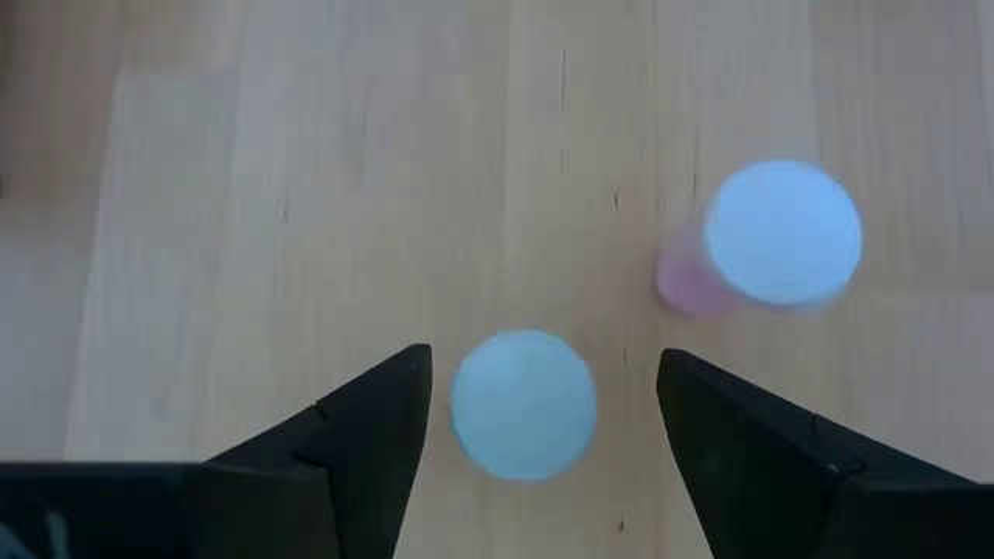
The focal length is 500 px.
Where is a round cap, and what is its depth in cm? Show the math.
Position in the image: (781, 218)
Endpoints: (704, 233), (861, 233)
Size in the image = 861 - 704 = 157 px
Physical size ≈ 2.5 cm
Depth = focal length · physical size / size in the image = 500 · 2.5 / 157 = 8.0 cm
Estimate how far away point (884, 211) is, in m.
0.144
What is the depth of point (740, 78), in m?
0.153
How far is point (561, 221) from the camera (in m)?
0.153
